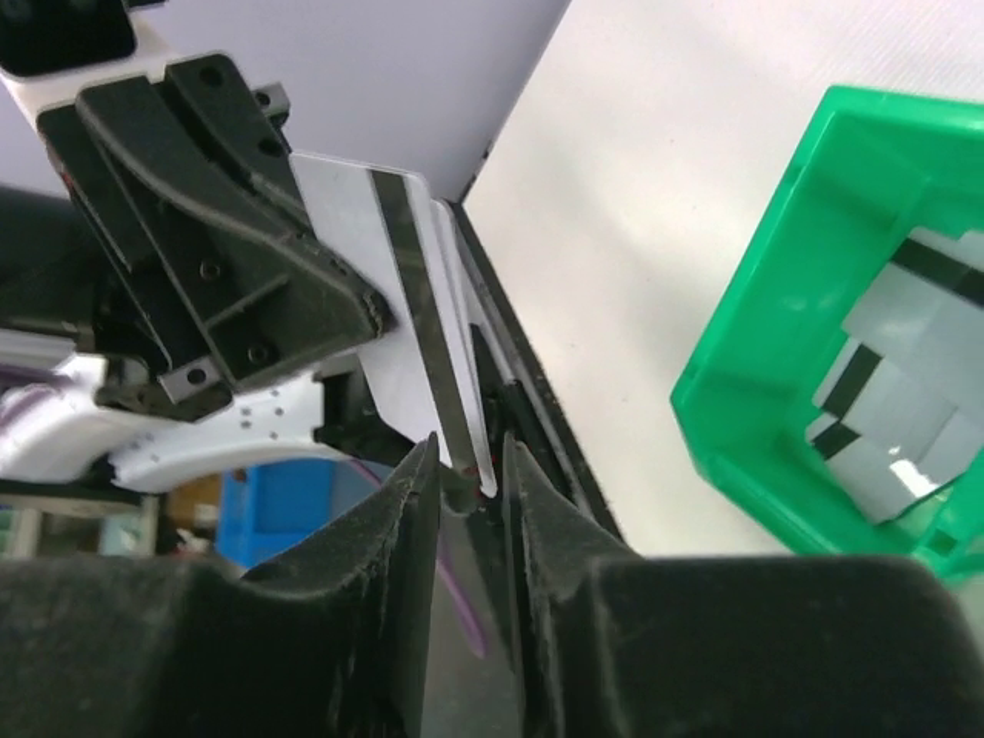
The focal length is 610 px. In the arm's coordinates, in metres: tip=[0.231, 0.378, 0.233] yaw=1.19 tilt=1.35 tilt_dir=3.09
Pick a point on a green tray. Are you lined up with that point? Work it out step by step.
Green tray: pixel (886, 165)
Spot straight below the gripper: (480, 452)
Error right in the image ≈ 0.046 m
Error up in the image ≈ 0.126 m
Image right, in the arm's axes = (cos(yaw), sin(yaw)) = (cos(1.19), sin(1.19)) = (0.372, 0.928)
Image up, in the arm's axes = (-sin(yaw), cos(yaw)) = (-0.928, 0.372)
Move = error right × image right + error up × image up = 0.046 × (0.372, 0.928) + 0.126 × (-0.928, 0.372) = (-0.100, 0.090) m
New position = tip + move = (0.231, 0.378) + (-0.100, 0.090) = (0.131, 0.468) m
Length of the move = √((-0.100)² + 0.090²) = 0.135 m
Lined up (within 0.02 m)? 0.135 ≥ 0.02, so no
